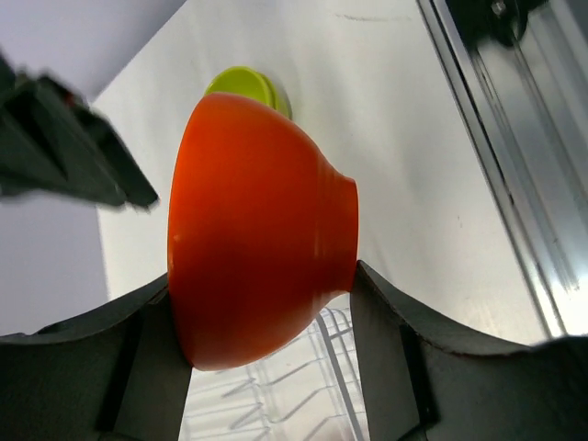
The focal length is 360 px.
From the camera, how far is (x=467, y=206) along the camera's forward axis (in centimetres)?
33.7

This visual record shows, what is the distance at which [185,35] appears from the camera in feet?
1.955

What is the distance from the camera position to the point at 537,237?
0.303m

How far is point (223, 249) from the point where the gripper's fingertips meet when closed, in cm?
5.4

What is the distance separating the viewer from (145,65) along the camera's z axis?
0.665 m

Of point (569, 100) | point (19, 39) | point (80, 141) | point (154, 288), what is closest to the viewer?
point (154, 288)

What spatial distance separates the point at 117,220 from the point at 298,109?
18.05 inches

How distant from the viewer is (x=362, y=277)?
0.123 m

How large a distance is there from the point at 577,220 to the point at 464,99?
0.476ft

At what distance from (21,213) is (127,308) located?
0.711 metres

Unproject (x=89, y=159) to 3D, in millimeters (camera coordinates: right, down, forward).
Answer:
(-116, -36, 204)

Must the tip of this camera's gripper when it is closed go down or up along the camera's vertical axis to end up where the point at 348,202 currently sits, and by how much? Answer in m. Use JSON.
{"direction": "up", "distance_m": 0.025}

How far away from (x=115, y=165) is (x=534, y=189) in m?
0.348

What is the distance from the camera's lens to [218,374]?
530mm

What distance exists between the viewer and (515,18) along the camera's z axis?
313mm

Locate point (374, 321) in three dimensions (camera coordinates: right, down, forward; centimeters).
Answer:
(2.3, 2.8, 10.1)

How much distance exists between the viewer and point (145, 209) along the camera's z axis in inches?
11.34

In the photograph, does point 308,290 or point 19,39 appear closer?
point 308,290

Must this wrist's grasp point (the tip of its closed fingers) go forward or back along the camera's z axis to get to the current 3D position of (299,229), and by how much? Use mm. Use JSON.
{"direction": "back", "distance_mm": 41}

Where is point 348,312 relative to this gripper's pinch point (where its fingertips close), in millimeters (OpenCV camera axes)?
(69, 84, 258)

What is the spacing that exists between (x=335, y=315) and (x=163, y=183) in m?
0.383

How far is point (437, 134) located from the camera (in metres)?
0.355

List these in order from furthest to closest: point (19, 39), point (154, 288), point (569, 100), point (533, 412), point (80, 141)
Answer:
1. point (19, 39)
2. point (569, 100)
3. point (80, 141)
4. point (154, 288)
5. point (533, 412)

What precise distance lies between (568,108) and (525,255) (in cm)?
12.6

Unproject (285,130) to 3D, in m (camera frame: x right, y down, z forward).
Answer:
(-0.002, -0.030, 0.118)

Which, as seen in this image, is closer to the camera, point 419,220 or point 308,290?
point 308,290
